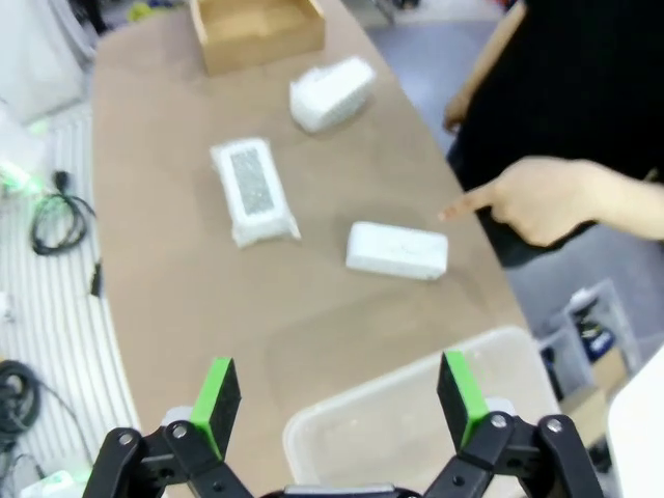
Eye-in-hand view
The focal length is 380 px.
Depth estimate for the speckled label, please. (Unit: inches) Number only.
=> 20.3
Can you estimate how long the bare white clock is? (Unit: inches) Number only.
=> 5.3
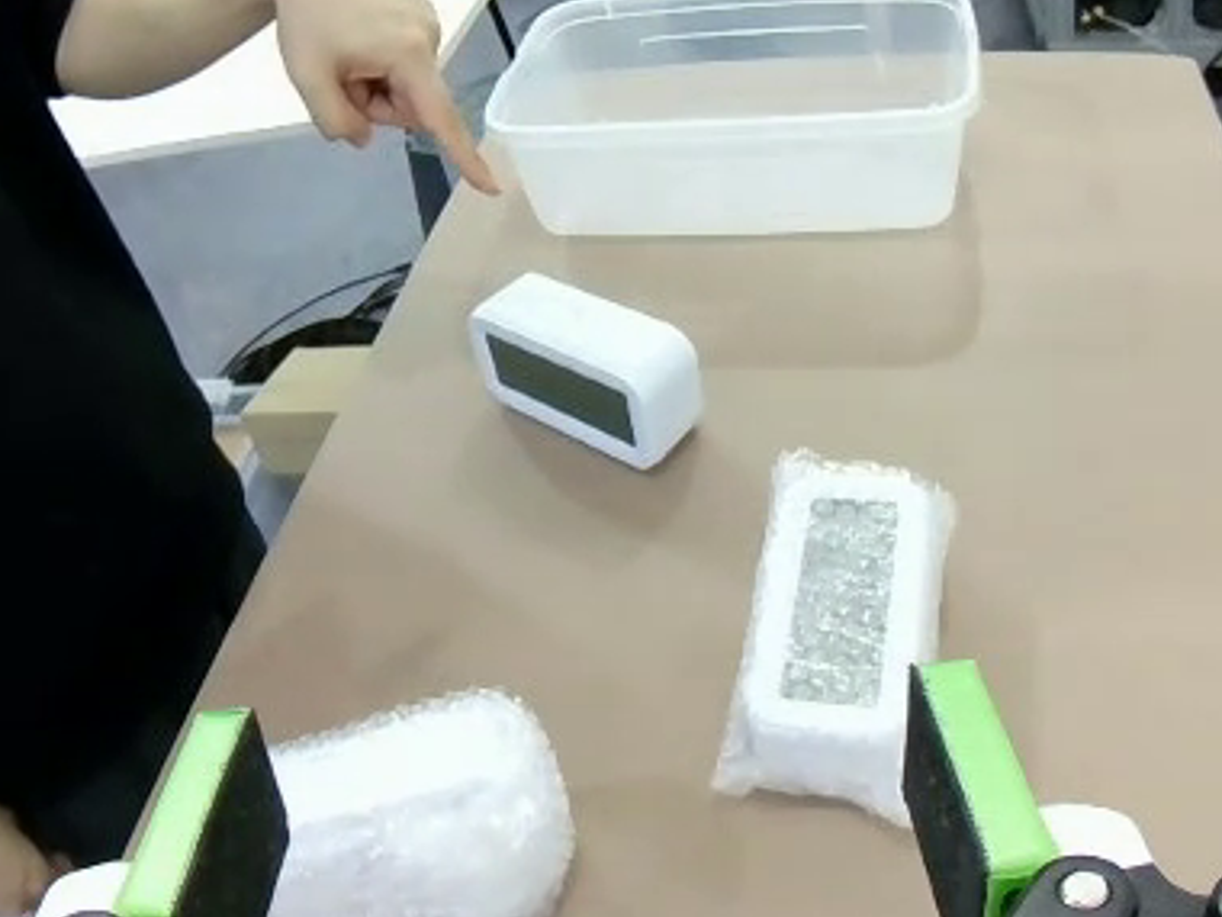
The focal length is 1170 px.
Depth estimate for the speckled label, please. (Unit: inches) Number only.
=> 18.9
